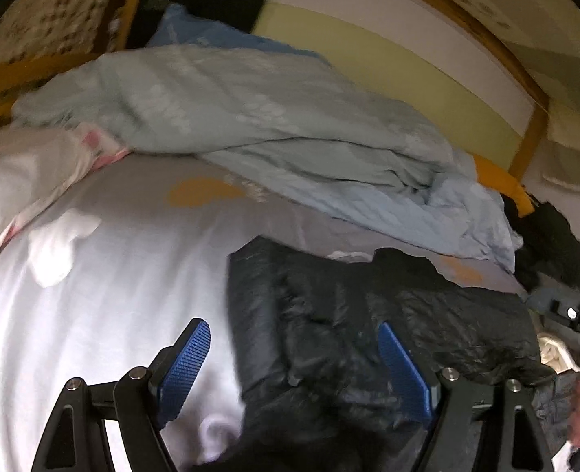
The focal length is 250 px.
From where the picture was taken, the bed @ (110,288) is about 20 cm away.
The surface at (244,158) appears at a camera distance of 50 cm.
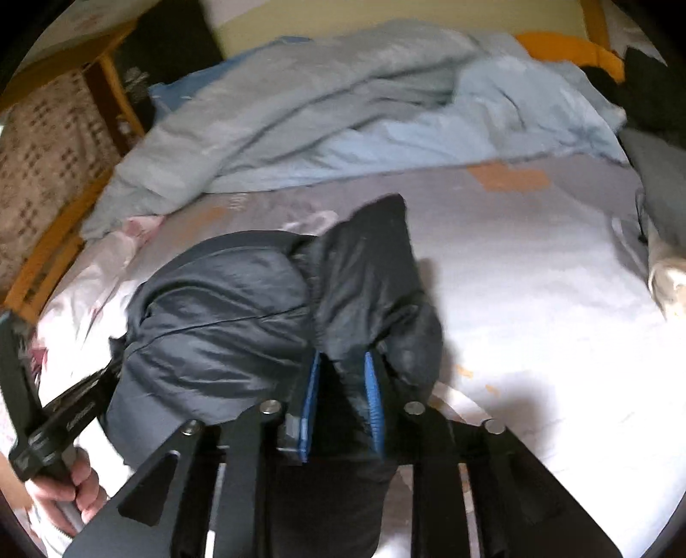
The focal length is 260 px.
From where the picture was taken, the jacket @ (223,309) is about 14 cm away.
The surface at (273,223) appears at a camera distance of 41 cm.
